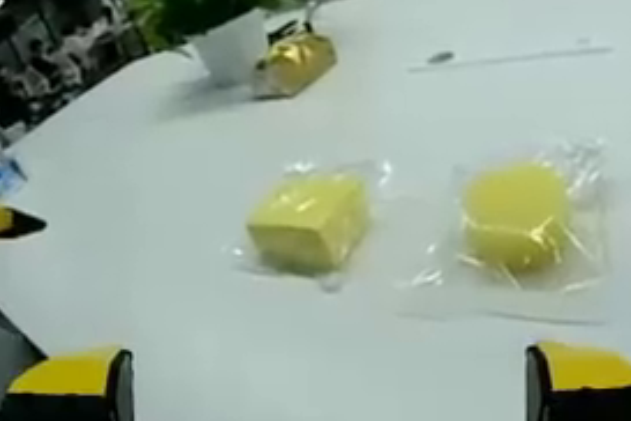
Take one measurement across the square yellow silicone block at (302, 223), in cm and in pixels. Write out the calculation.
Actual span ~ 10.2 cm
Edges: (248, 223), (368, 223)
Span in pixels = 368 - 248 = 120 px
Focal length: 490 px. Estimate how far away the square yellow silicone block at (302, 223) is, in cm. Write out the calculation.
Depth = focal length * actual span / span in pixels = 490 * 10.2 / 120 = 41.6 cm
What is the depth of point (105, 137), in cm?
107.0
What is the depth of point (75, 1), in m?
5.206
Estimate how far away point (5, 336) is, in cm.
41.8
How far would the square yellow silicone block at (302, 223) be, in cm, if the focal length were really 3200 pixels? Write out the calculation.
Depth = focal length * actual span / span in pixels = 3200 * 10.2 / 120 = 272.0 cm
